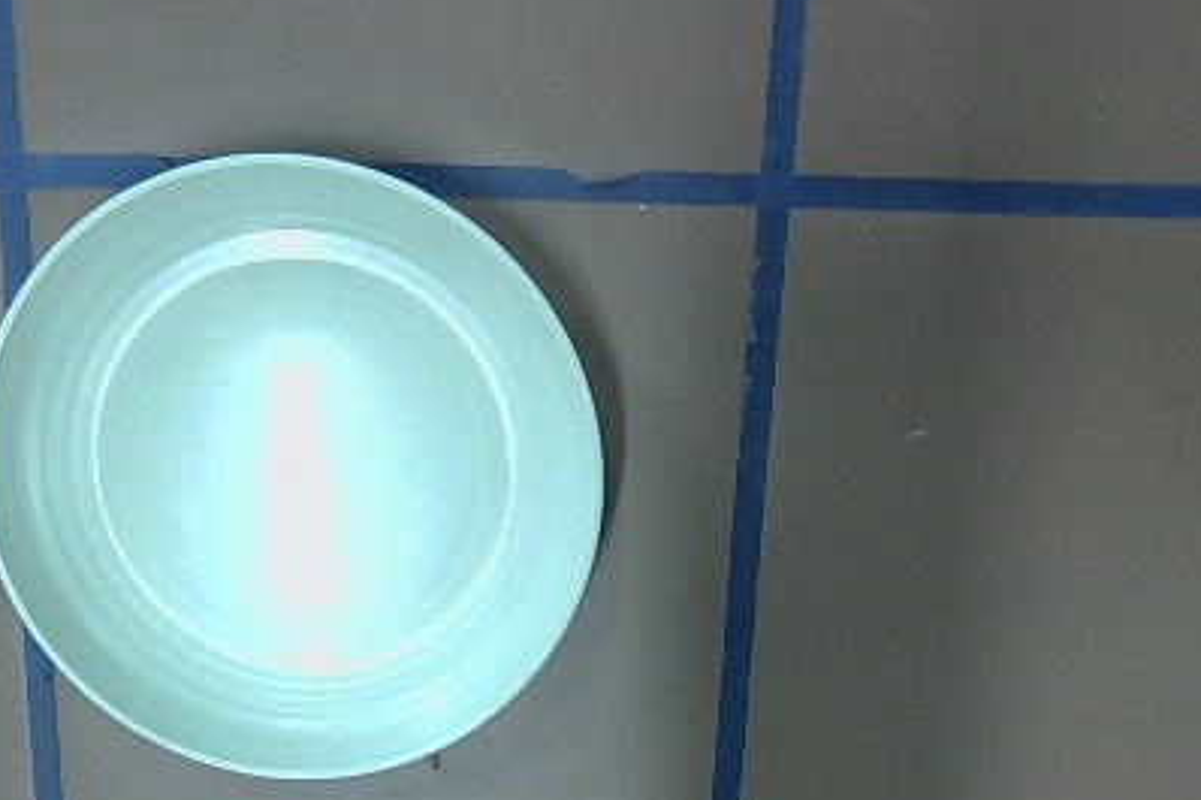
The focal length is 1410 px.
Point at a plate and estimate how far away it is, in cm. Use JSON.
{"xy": [291, 445], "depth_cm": 45.6}
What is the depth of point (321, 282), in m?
0.44
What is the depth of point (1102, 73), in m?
0.42
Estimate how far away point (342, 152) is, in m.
0.44
